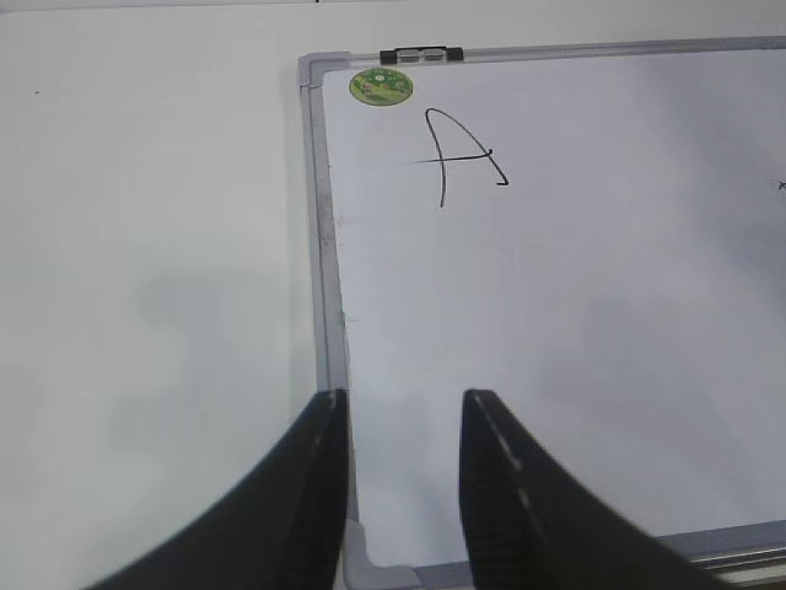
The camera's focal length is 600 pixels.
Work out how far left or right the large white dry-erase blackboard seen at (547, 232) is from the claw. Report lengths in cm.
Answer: right: 10.4
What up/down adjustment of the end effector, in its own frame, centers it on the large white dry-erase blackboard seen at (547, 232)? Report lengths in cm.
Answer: down: 5.0
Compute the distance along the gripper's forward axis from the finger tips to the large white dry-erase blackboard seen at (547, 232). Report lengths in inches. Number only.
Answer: 12.3
